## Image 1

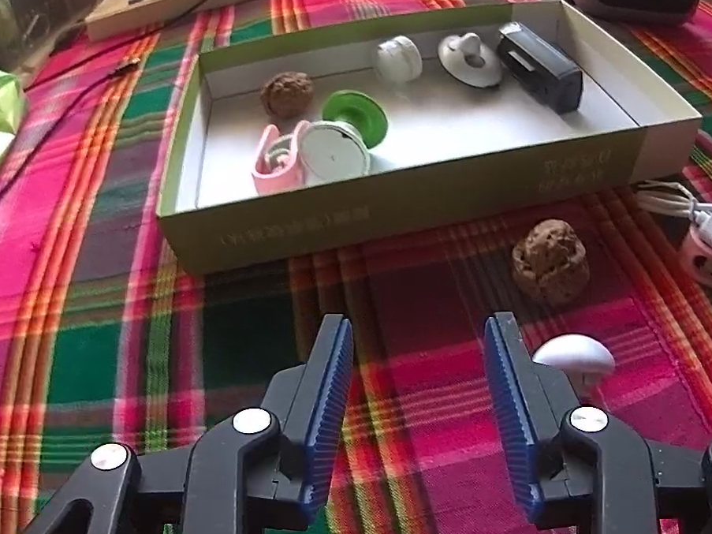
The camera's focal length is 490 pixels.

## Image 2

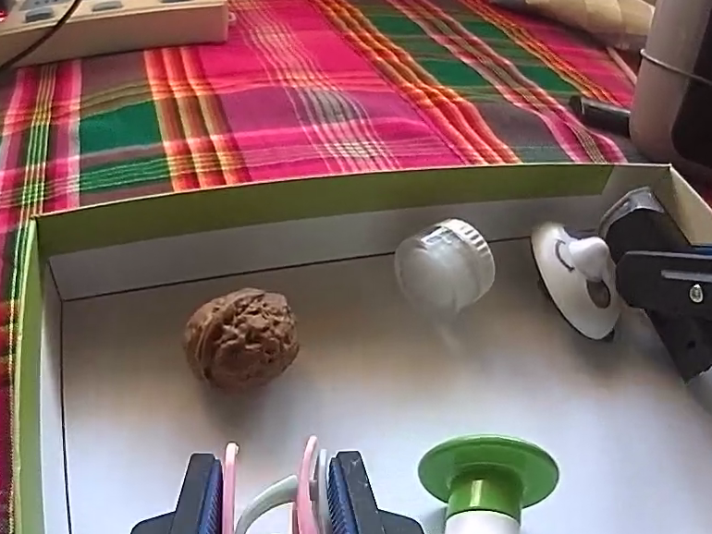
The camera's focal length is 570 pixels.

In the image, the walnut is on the left.
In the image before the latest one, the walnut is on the right.
